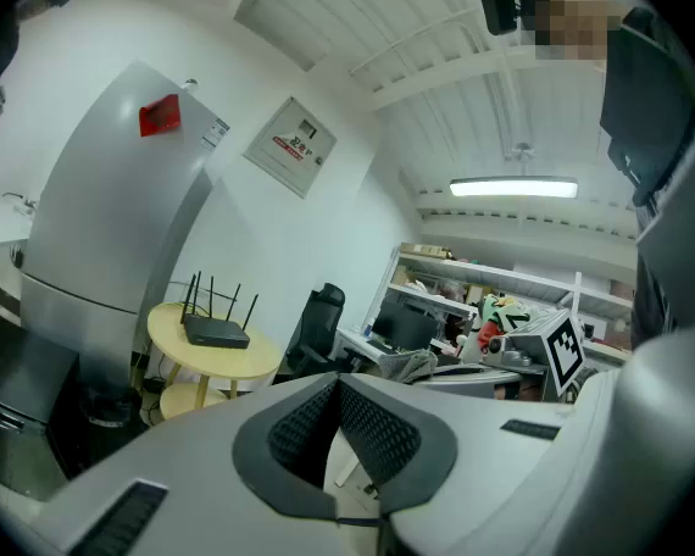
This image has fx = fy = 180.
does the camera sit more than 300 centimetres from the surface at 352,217 No.
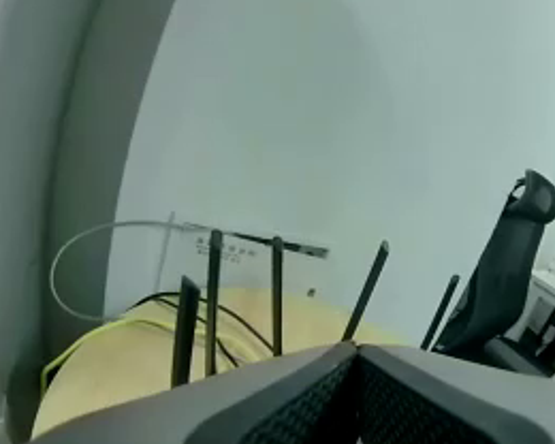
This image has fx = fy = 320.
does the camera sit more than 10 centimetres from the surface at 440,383 No.
